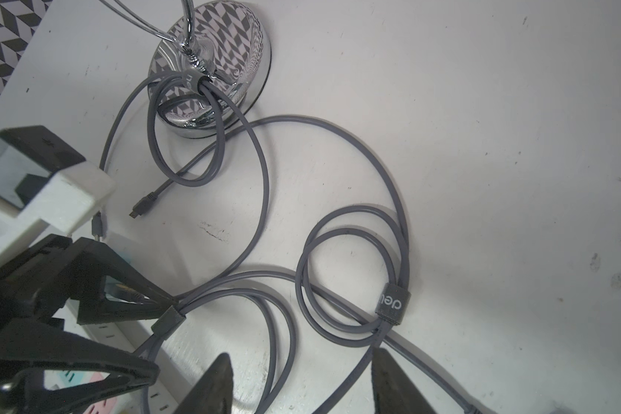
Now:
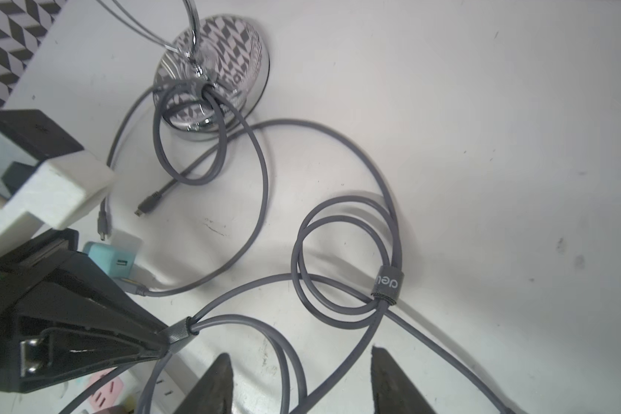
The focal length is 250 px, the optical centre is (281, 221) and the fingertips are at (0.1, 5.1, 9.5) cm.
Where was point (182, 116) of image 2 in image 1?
[179, 111]
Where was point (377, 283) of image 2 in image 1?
[381, 303]
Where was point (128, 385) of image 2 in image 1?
[121, 400]
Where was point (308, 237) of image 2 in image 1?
[315, 250]
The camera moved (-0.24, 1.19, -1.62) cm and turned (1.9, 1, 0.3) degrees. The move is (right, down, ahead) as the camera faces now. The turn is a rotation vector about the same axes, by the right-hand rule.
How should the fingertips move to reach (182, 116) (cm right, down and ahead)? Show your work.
Match in image 1: (179, 111)
Lens distortion: small
Without the rotation = (179, 111) rotated by (-1.9, -1, -0.3) degrees = (175, 121)
Parallax in x = 175 - 182 = -7 px, too small to triangulate
Estimated depth ≈ 27.6 cm
Right of the camera ≈ -11.1 cm
Down from the camera ≈ -10.9 cm
From the fingertips = (right, down, depth) - fingertips = (-11.1, -10.9, 27.6) - (0.1, 5.1, 9.5) = (-11.2, -16.0, 18.1) cm
Would the fingertips close on that exact spot? no
